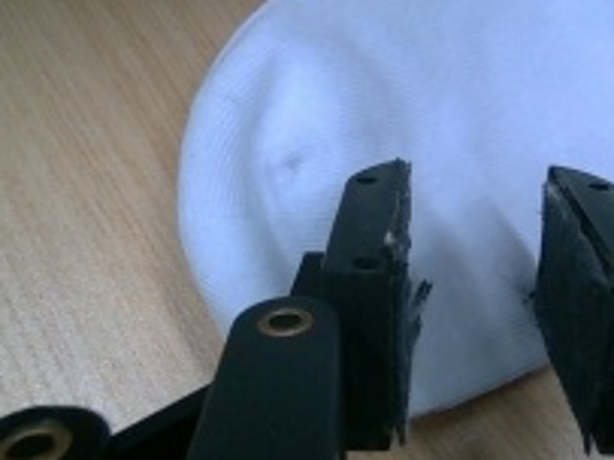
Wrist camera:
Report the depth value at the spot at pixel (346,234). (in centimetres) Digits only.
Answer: 7.9
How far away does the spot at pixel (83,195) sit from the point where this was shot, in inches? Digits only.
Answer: 5.0
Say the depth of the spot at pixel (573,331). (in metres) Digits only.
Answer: 0.078
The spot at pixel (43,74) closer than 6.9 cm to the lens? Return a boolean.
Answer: false
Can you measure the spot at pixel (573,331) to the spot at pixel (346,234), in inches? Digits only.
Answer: 1.2
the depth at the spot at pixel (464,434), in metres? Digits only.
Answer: 0.098
